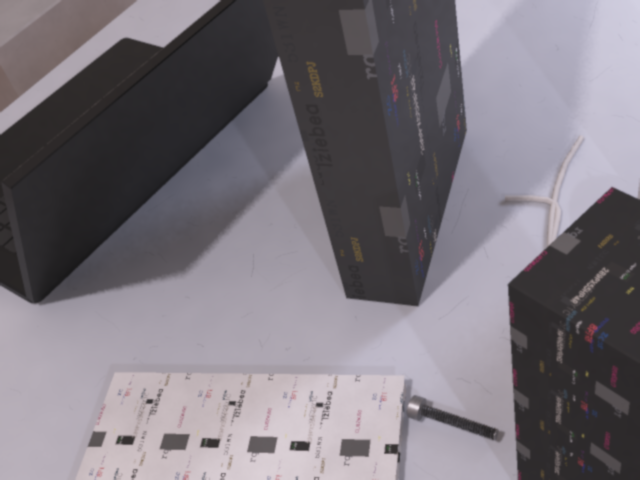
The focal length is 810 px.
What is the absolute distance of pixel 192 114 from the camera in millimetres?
674

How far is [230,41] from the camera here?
2.078 feet

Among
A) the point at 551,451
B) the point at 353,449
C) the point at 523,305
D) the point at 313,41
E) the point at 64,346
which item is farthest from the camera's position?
the point at 64,346

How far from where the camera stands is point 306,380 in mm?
545

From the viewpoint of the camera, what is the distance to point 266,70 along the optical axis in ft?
2.53

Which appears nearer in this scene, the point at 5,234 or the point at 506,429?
the point at 506,429

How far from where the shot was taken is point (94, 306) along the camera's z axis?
2.127ft

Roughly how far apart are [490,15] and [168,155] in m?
0.36

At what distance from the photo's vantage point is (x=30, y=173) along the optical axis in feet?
1.61

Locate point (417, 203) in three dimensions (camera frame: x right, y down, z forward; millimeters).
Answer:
(67, -25, 553)

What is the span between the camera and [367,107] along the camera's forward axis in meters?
0.46

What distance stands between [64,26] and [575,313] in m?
1.54

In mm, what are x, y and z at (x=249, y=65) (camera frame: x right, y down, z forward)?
(-63, -155, 716)

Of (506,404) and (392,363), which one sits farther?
(392,363)

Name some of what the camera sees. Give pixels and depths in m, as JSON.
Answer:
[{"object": "bolt", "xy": [444, 417], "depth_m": 0.506}]

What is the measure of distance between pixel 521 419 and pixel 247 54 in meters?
0.41

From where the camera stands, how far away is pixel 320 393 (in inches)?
21.09

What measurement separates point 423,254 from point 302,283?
3.88 inches
